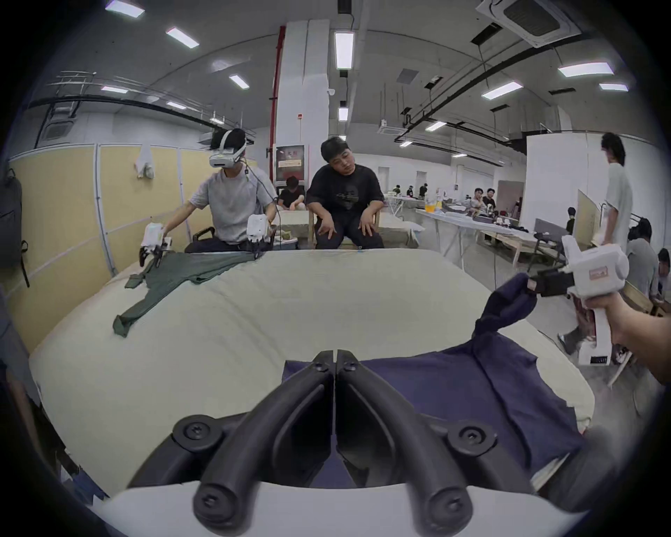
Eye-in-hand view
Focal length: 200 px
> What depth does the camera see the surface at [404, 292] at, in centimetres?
67.5 centimetres.
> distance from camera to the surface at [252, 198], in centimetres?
118.3 centimetres.
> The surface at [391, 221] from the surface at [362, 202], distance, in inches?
31.1 inches.
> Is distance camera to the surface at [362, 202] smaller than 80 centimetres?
No.
